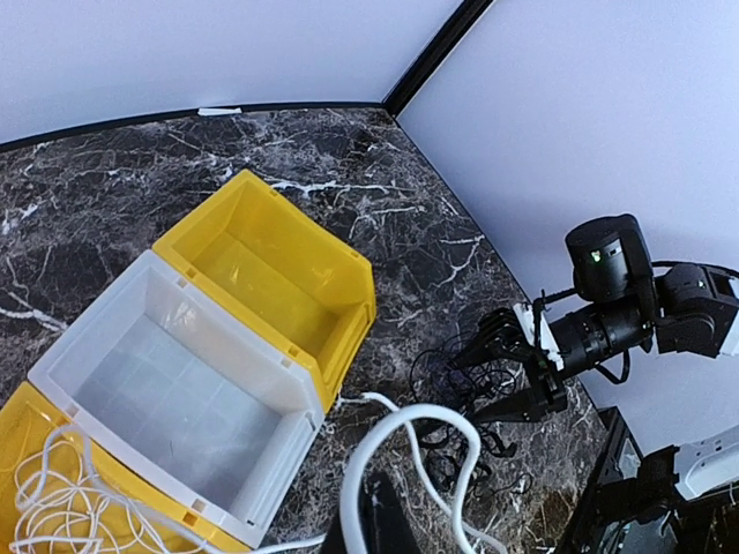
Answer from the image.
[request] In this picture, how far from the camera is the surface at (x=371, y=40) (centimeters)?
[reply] About 54.5 cm
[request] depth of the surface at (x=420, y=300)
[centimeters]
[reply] About 47.2 cm
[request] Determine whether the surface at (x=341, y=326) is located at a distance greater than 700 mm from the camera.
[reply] Nope
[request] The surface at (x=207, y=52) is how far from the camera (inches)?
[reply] About 15.6 in
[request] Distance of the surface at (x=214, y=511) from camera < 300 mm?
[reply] Yep
